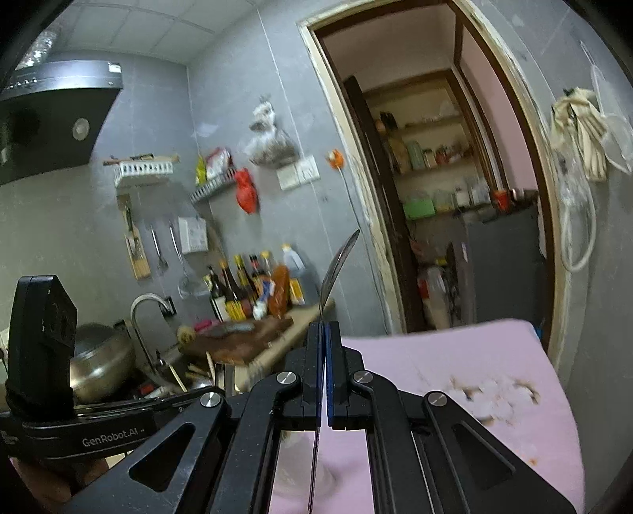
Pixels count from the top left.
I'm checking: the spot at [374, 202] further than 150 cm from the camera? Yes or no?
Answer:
No
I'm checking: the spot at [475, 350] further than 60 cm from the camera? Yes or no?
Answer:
No
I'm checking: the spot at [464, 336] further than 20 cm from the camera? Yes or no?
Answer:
Yes
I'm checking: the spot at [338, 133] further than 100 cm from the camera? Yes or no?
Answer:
No
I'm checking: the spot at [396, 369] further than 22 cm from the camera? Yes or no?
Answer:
Yes
